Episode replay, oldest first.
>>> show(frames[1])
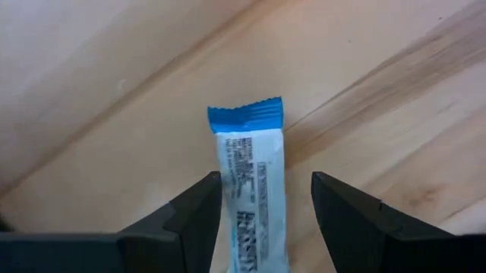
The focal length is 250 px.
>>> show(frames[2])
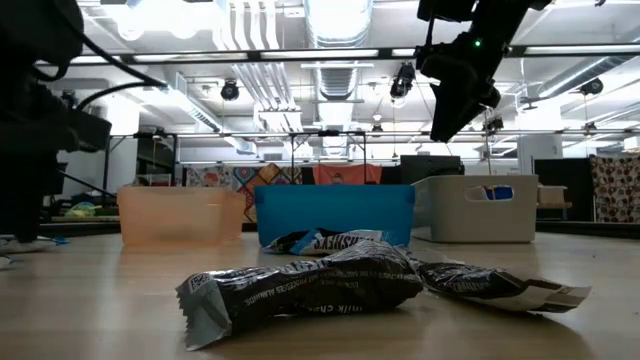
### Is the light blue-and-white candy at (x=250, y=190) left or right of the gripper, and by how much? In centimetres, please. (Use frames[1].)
Left by 0.8 centimeters.

